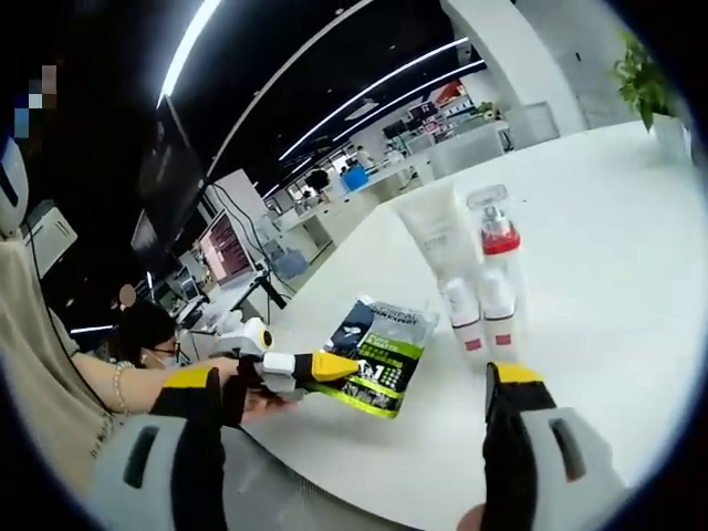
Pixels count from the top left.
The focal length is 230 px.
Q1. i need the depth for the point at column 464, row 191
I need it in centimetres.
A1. Around 69.5 centimetres

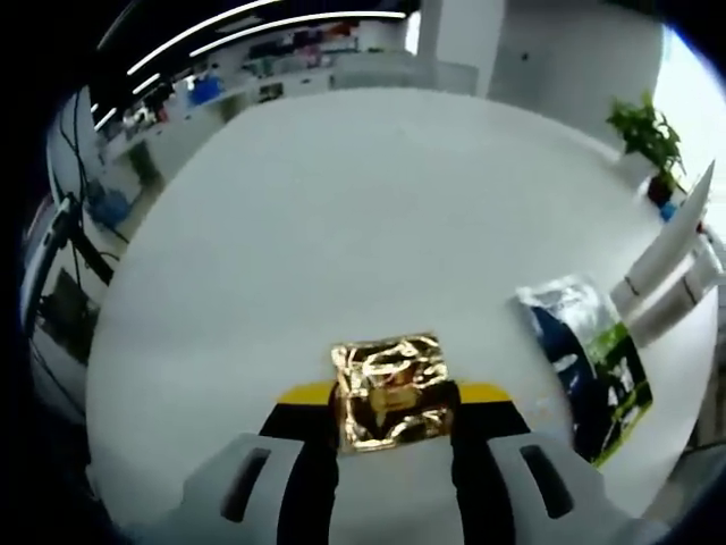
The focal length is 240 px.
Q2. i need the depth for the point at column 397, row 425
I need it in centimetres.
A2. Around 11.0 centimetres

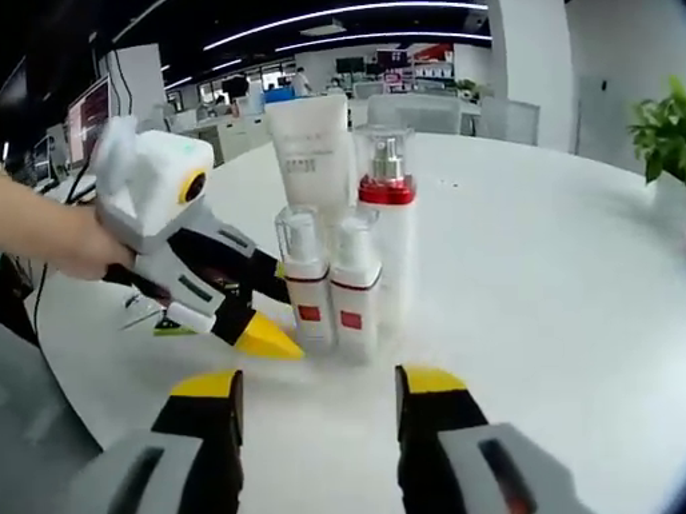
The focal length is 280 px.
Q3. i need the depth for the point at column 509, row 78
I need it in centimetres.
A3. Around 172.8 centimetres

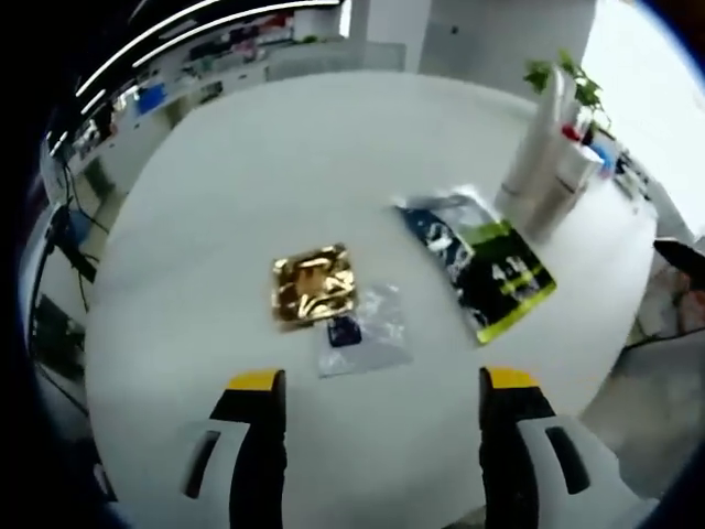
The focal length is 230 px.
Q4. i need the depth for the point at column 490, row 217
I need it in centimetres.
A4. Around 23.3 centimetres

